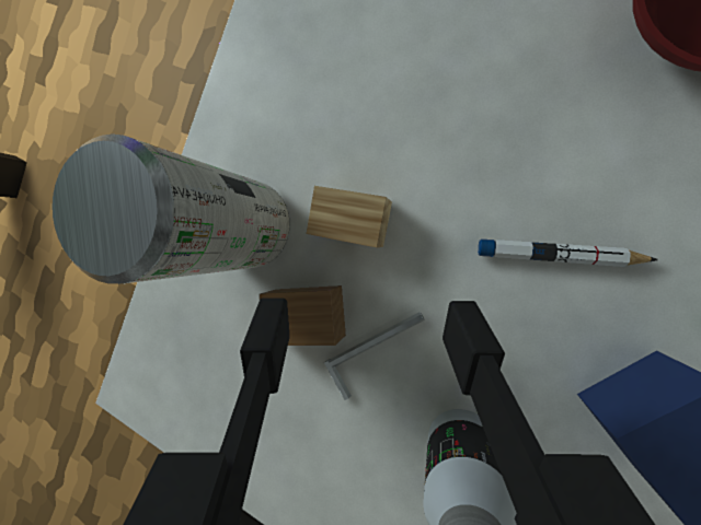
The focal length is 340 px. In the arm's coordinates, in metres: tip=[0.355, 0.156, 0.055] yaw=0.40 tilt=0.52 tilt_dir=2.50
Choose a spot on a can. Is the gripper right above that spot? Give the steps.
Can: pixel (161, 213)
Where the gripper would land: (399, 287)
Offset right in the picture ≈ -0.084 m
Offset up in the picture ≈ 0.041 m
Picture right, in the arm's axes = (cos(yaw), sin(yaw)) = (cos(0.40), sin(0.40)) = (0.921, 0.389)
Picture up, in the arm's axes = (-sin(yaw), cos(yaw)) = (-0.389, 0.921)
Move = offset right × picture right + offset up × picture up = -0.084 × (0.921, 0.389) + 0.041 × (-0.389, 0.921) = (-0.093, 0.005) m
New position = tip + move = (0.355, 0.156) + (-0.093, 0.005) = (0.262, 0.161) m
Length of the move = √((-0.093)² + 0.005²) = 0.093 m
Lined up (within 0.02 m)? 0.093 ≥ 0.02, so no
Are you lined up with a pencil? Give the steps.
Pencil: pixel (561, 253)
Where the gripper would land: (399, 287)
Offset right in the picture ≈ 0.096 m
Offset up in the picture ≈ 0.027 m
Picture right, in the arm's axes = (cos(yaw), sin(yaw)) = (cos(0.40), sin(0.40)) = (0.921, 0.389)
Picture up, in the arm's axes = (-sin(yaw), cos(yaw)) = (-0.389, 0.921)
Move = offset right × picture right + offset up × picture up = 0.096 × (0.921, 0.389) + 0.027 × (-0.389, 0.921) = (0.078, 0.062) m
New position = tip + move = (0.355, 0.156) + (0.078, 0.062) = (0.433, 0.218) m
Length of the move = √(0.078² + 0.062²) = 0.100 m
Lined up (within 0.02 m)? 0.100 ≥ 0.02, so no
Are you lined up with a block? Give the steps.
Block: pixel (348, 216)
Where the gripper would land: (399, 287)
Offset right in the picture ≈ -0.030 m
Offset up in the picture ≈ 0.047 m
Picture right, in the arm's axes = (cos(yaw), sin(yaw)) = (cos(0.40), sin(0.40)) = (0.921, 0.389)
Picture up, in the arm's axes = (-sin(yaw), cos(yaw)) = (-0.389, 0.921)
Move = offset right × picture right + offset up × picture up = -0.030 × (0.921, 0.389) + 0.047 × (-0.389, 0.921) = (-0.046, 0.032) m
New position = tip + move = (0.355, 0.156) + (-0.046, 0.032) = (0.309, 0.188) m
Length of the move = √((-0.046)² + 0.032²) = 0.056 m
Lined up (within 0.02 m)? 0.056 ≥ 0.02, so no
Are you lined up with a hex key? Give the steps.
Hex key: pixel (365, 347)
Where the gripper would land: (399, 287)
Offset right in the picture ≈ -0.022 m
Offset up in the picture ≈ -0.043 m
Picture right, in the arm's axes = (cos(yaw), sin(yaw)) = (cos(0.40), sin(0.40)) = (0.921, 0.389)
Picture up, in the arm's axes = (-sin(yaw), cos(yaw)) = (-0.389, 0.921)
Move = offset right × picture right + offset up × picture up = -0.022 × (0.921, 0.389) + (-0.043) × (-0.389, 0.921) = (-0.004, -0.048) m
New position = tip + move = (0.355, 0.156) + (-0.004, -0.048) = (0.351, 0.108) m
Length of the move = √((-0.004)² + (-0.048)²) = 0.048 m
Lined up (within 0.02 m)? 0.048 ≥ 0.02, so no
